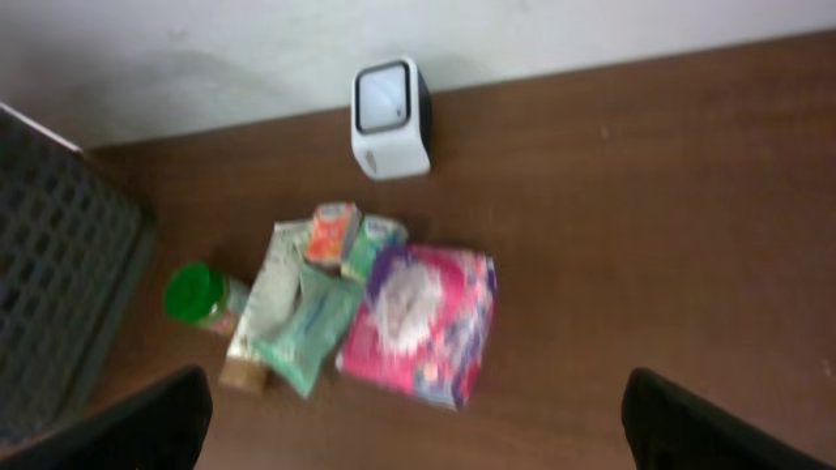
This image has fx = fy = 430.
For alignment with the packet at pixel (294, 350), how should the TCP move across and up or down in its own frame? 0.125 metres to the left, 0.219 metres down
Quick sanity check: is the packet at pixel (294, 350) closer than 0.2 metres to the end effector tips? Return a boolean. false
